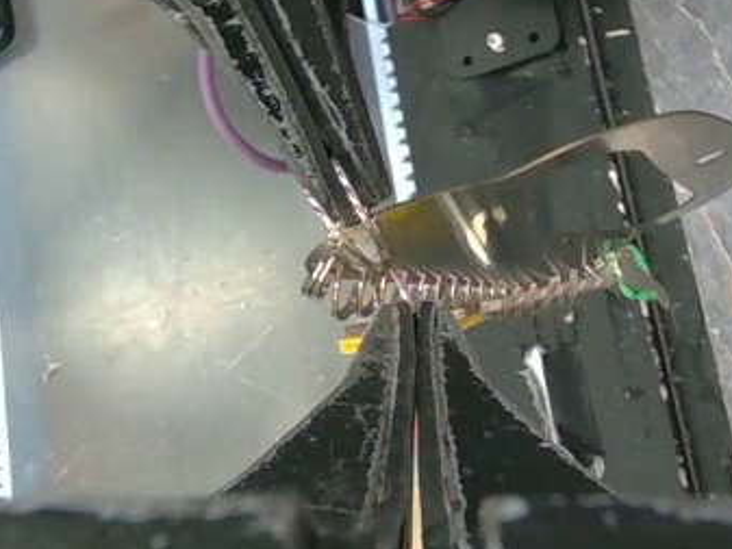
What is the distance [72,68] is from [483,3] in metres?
0.33

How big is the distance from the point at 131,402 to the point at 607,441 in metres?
0.32

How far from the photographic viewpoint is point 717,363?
0.45 meters

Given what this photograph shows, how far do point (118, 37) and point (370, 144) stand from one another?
1.869 ft

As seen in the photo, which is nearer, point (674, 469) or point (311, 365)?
point (674, 469)

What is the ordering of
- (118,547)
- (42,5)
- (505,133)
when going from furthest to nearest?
(42,5)
(505,133)
(118,547)

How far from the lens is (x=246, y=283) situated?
0.59 meters

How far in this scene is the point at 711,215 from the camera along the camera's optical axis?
17.94 inches

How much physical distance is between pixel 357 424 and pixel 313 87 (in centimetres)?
6.0

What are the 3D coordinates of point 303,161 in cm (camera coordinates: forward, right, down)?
(14.5, -0.9, -1.8)

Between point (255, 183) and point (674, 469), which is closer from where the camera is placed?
point (674, 469)

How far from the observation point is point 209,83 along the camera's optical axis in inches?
24.18

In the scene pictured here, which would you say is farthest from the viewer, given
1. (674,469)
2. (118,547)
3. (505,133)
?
(505,133)

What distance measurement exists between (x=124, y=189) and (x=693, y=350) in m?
0.39

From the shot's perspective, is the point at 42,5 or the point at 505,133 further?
the point at 42,5

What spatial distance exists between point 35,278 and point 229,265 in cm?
17.5

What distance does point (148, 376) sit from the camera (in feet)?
2.07

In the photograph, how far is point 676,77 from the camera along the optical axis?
0.47m

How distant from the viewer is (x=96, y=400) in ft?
2.14

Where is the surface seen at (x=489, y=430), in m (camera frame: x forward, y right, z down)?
(0.094, 0.012, 0.015)

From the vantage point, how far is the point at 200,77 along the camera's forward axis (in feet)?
2.05

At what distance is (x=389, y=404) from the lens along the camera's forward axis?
0.332ft

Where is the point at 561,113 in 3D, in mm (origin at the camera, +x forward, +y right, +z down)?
(497, 106, -87)
